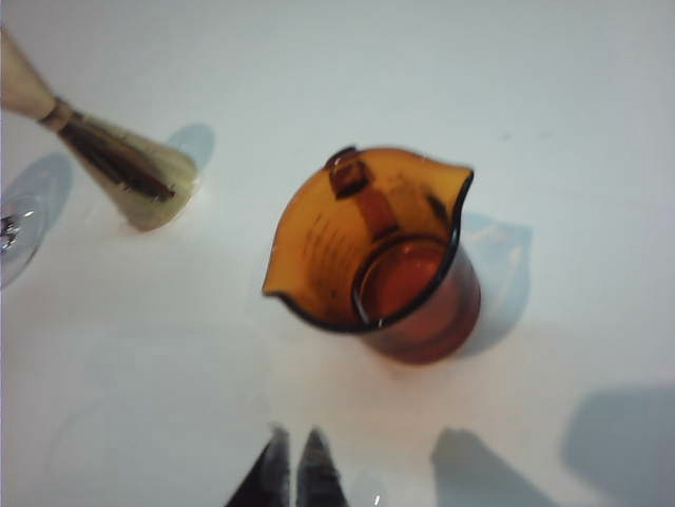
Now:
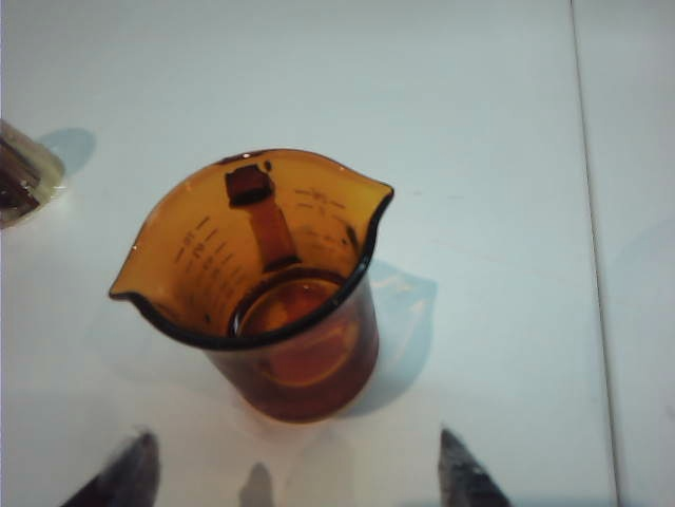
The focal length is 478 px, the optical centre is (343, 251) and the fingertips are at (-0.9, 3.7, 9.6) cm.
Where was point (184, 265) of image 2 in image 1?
[310, 257]
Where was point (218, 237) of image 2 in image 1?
[332, 226]
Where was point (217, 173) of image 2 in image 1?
[323, 178]
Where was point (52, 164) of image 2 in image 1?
[185, 163]
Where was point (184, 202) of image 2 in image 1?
[301, 208]
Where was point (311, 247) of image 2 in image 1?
[409, 218]
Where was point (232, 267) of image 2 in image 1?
[346, 246]
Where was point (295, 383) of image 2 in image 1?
[412, 340]
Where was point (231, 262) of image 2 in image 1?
[345, 242]
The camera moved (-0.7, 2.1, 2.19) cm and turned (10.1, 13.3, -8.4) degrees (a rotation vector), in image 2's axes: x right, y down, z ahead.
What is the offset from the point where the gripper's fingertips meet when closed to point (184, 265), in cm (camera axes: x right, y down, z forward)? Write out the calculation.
Same point in image 1: (310, 257)
Lens distortion: small
Corrected for the turn = (310, 257) rotated by (-10.1, -13.3, 8.4) degrees = (186, 331)
Parallax in y = 331 - 265 = 66 px
Pixels from centre = 331 - 251 = 80 px
Depth = (focal length * move down - pixels from centre * move ahead) / parallax = (478 * 2.1 - 80 * 2.19) / 66 = (1003.8 - 175.2) / 66 = 828.6 / 66 = 12.6 cm
Right of the camera = (x - centre x) * depth / focal length = (184 - 343) * 12.6 / 478 = -4.2 cm
Down from the camera = (y - centre y) * depth / focal length = (265 - 251) * 12.6 / 478 = 0.4 cm
Offset = (right, down, depth) - fingertips = (-4.2, 0.4, 12.6) - (-0.9, 3.7, 9.6) = (-3.3, -3.3, 3.0) cm
Is that point where the fingertips would close? no
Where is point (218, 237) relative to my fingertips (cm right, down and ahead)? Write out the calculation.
Same point in image 1: (332, 226)
Lens distortion: small
Corrected for the turn = (332, 226) rotated by (-10.1, -13.3, 8.4) degrees = (216, 301)
Parallax in y = 301 - 237 = 64 px
Pixels from centre = 301 - 251 = 50 px
Depth = (focal length * move down - pixels from centre * move ahead) / parallax = (478 * 2.1 - 50 * 2.19) / 64 = (1003.8 - 109.5) / 64 = 894.3 / 64 = 14.0 cm
Right of the camera = (x - centre x) * depth / focal length = (218 - 343) * 14.0 / 478 = -3.7 cm
Down from the camera = (y - centre y) * depth / focal length = (237 - 251) * 14.0 / 478 = -0.4 cm
Offset = (right, down, depth) - fingertips = (-3.7, -0.4, 14.0) - (-0.9, 3.7, 9.6) = (-2.8, -4.1, 4.4) cm
Is that point where the fingertips would close? no
